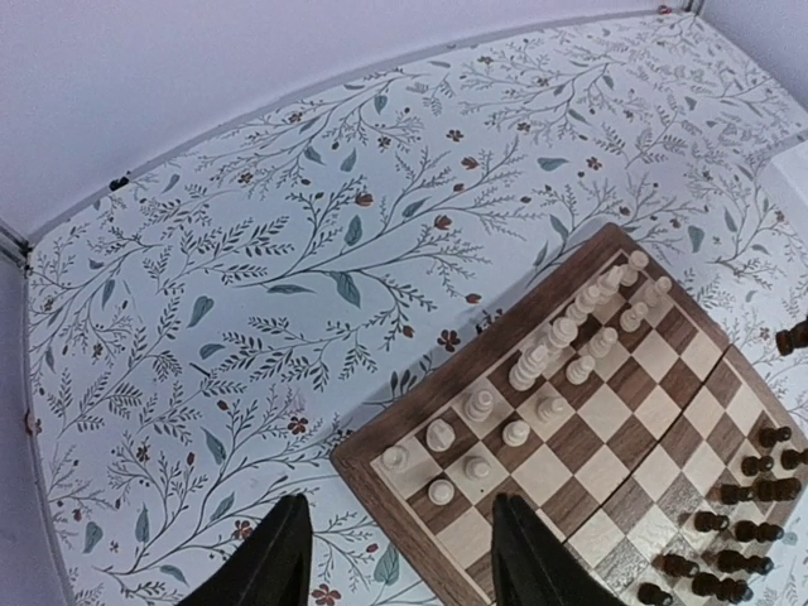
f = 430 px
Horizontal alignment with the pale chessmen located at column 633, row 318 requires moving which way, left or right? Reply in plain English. Aligning the TCP with the pale chessmen located at column 633, row 318 requires a shift to the right.
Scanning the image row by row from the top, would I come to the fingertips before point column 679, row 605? Yes.
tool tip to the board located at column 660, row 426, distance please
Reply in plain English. Measured at the fingertips, my distance to the board located at column 660, row 426 is 24.5 cm.
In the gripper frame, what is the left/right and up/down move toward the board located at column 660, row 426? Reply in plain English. In the gripper's own frame, pointing the fingers straight at the board located at column 660, row 426 calls for a shift of 18.1 cm right and 10.3 cm down.
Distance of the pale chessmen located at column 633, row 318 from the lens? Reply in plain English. The camera sees the pale chessmen located at column 633, row 318 at a depth of 28.1 cm.
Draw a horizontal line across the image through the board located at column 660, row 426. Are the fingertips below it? Yes.
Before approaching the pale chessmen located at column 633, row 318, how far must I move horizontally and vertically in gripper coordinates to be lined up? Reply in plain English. Aligning the claw with the pale chessmen located at column 633, row 318 in the gripper frame takes 16.7 cm right and 4.8 cm down.
